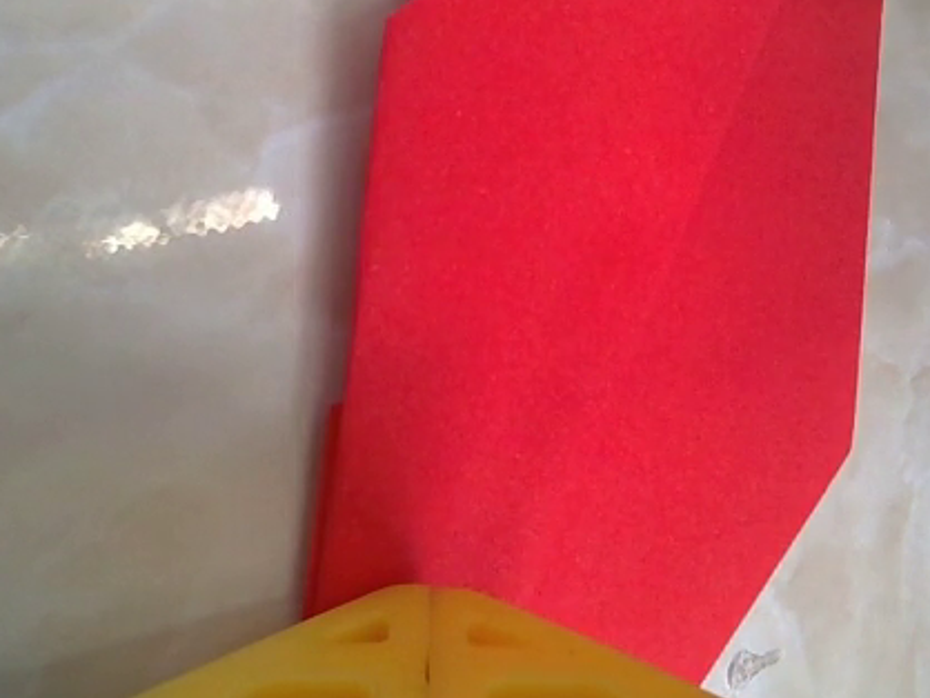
How far left/right, up/down and in/out from the fingertips is the red paper sheet at column 597, row 419 in meters? Answer in JSON. Count right and up and forward as positive. Answer: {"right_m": 0.020, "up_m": 0.014, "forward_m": 0.020}
